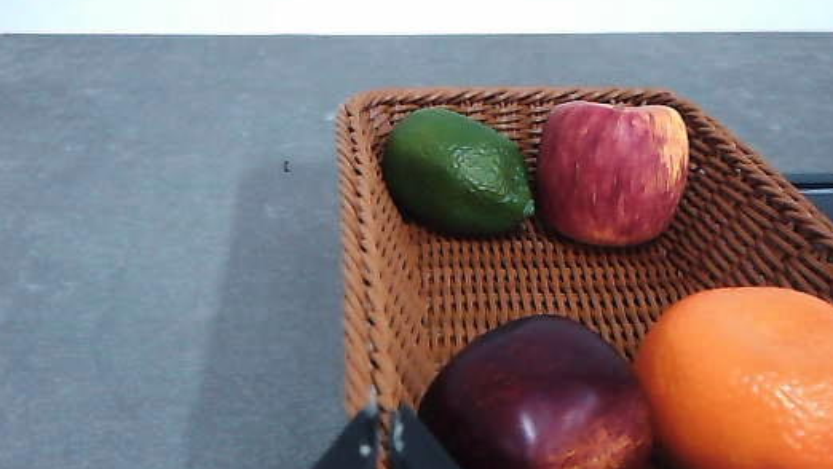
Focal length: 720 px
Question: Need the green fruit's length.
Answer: Approximately 0.081 m.

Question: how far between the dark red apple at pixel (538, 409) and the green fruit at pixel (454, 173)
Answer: It comes to 0.172 m.

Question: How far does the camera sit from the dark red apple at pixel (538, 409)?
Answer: Approximately 0.198 m.

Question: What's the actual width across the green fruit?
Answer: Just about 0.057 m.

